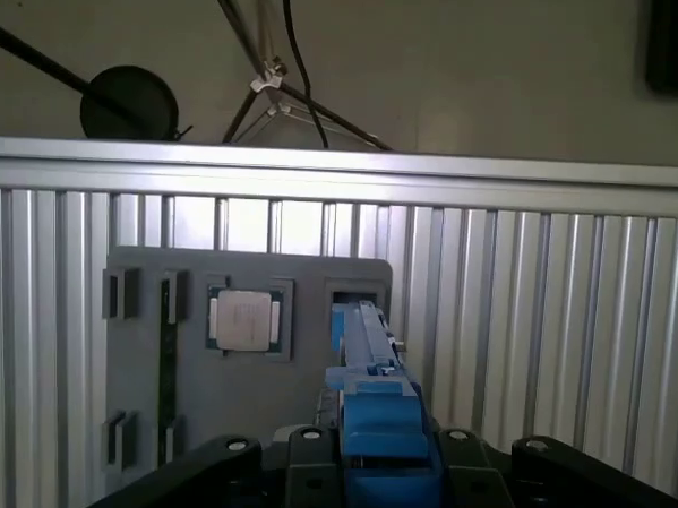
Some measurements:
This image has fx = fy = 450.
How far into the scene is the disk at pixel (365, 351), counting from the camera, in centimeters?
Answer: About 16.8 cm
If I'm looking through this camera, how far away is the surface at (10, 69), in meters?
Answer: About 1.121 m
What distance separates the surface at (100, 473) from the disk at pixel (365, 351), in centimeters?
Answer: About 26.9 cm
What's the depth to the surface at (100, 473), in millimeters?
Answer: About 318 mm
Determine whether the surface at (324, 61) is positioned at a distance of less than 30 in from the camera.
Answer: No
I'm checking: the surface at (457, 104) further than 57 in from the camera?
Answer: No
